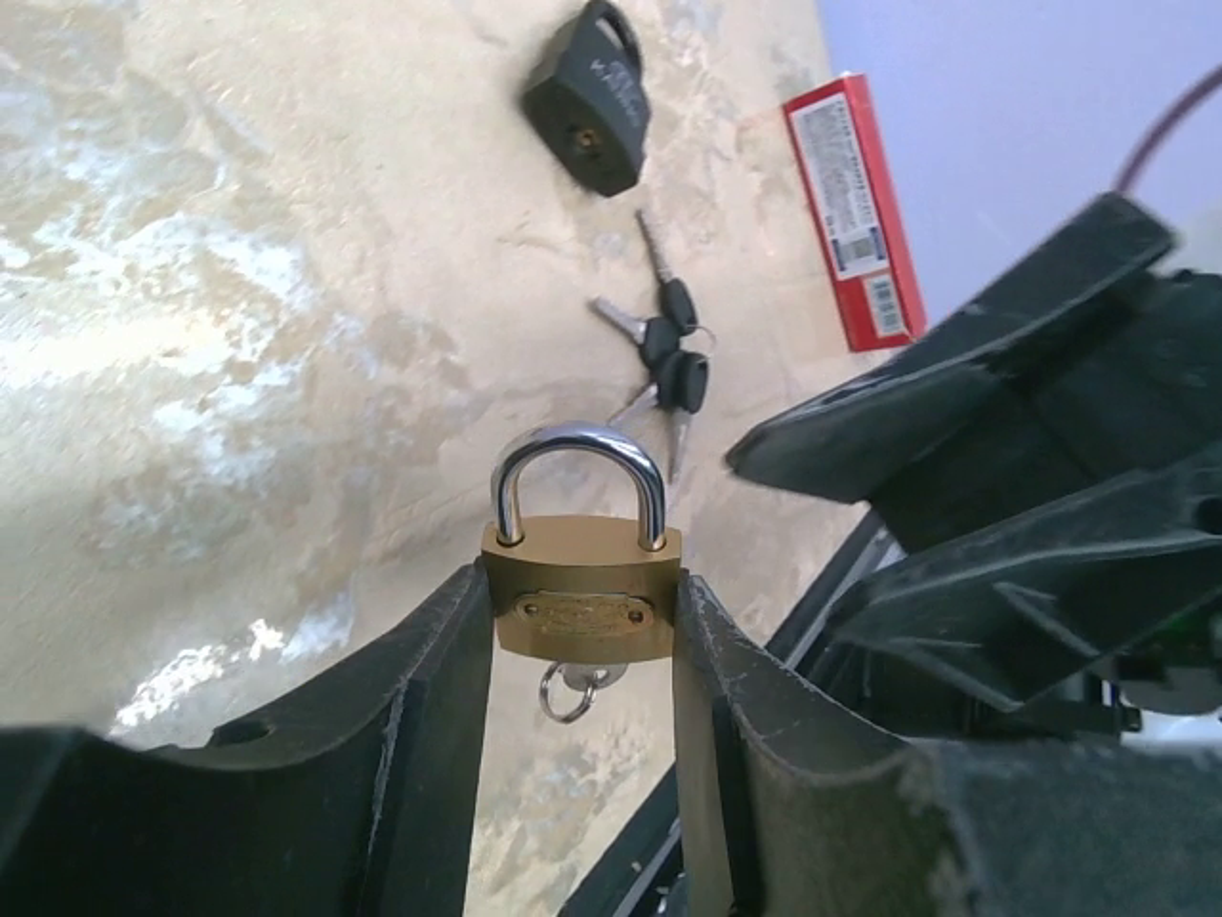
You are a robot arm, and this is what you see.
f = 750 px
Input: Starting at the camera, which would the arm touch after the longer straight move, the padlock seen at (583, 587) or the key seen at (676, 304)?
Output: the key
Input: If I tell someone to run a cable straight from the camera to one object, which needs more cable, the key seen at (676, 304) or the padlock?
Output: the key
